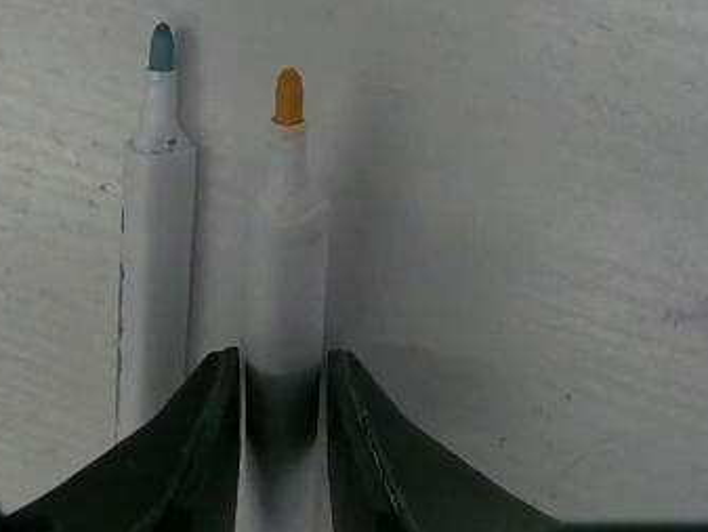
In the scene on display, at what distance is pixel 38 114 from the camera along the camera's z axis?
14.3 cm

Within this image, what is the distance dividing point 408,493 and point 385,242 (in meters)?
0.068

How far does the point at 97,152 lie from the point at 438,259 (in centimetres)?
6.3

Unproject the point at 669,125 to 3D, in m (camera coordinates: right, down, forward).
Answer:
(0.050, -0.023, 0.135)

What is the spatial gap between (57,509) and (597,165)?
0.325ft

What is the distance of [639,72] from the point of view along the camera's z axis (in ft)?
0.436

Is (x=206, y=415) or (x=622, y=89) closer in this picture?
(x=206, y=415)

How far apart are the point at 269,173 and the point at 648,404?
0.079 metres

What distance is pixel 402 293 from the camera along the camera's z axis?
149mm

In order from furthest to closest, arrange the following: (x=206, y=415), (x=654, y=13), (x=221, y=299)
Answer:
1. (x=221, y=299)
2. (x=654, y=13)
3. (x=206, y=415)

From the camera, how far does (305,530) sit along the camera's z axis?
161 mm

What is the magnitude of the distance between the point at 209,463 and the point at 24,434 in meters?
0.086

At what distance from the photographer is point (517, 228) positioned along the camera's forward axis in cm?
14.3

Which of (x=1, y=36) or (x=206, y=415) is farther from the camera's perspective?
(x=1, y=36)

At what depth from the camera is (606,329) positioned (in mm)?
148

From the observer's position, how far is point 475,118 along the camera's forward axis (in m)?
0.137

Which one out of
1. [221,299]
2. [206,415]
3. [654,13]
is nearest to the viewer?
[206,415]

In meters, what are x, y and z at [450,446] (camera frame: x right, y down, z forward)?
(0.018, 0.033, 0.158)

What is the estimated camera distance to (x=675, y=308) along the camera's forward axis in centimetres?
14.6

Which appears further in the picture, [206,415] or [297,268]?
[297,268]

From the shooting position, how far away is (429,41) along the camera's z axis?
0.134 meters

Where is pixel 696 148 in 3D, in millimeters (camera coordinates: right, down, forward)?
(55, -19, 136)

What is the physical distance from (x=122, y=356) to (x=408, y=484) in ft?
0.270
